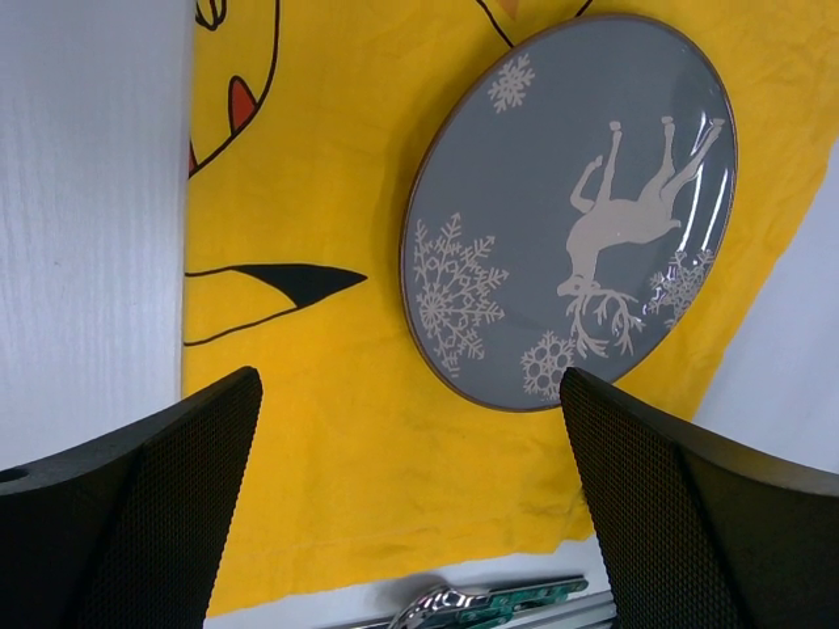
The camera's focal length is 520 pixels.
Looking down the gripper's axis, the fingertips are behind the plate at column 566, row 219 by 14cm.
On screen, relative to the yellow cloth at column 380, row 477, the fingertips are higher.
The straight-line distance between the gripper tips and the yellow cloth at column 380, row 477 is 18cm.
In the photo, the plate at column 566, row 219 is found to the right of the gripper.
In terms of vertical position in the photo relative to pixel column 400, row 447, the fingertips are further up.
